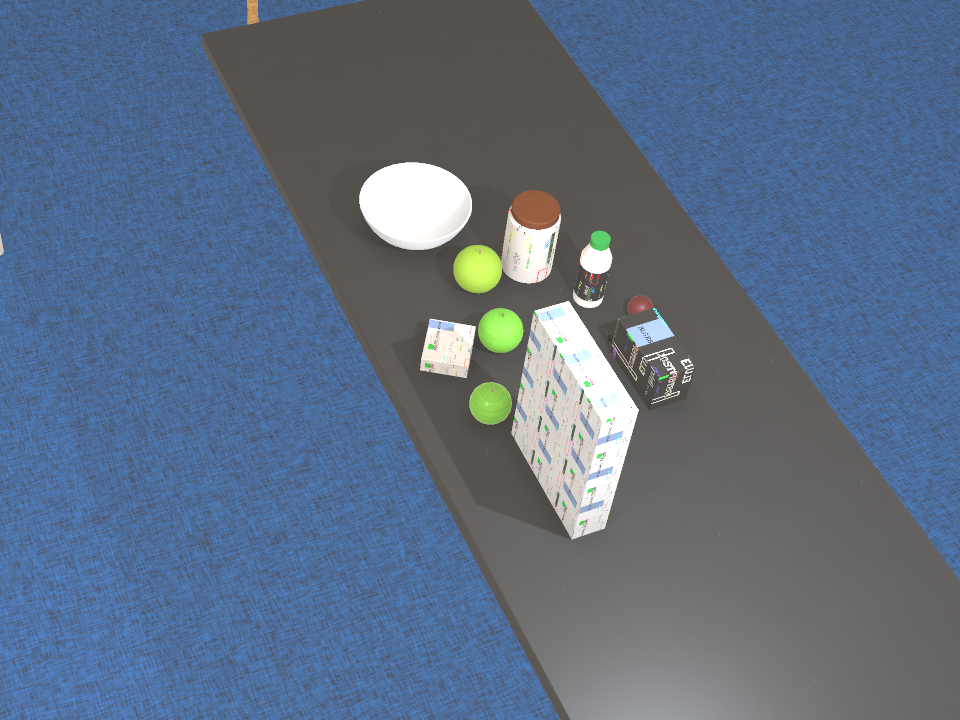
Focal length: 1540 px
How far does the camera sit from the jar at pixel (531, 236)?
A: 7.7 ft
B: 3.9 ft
A
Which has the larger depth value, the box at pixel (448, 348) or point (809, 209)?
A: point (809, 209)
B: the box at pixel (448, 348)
A
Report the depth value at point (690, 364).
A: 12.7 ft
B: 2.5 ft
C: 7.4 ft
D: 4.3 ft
C
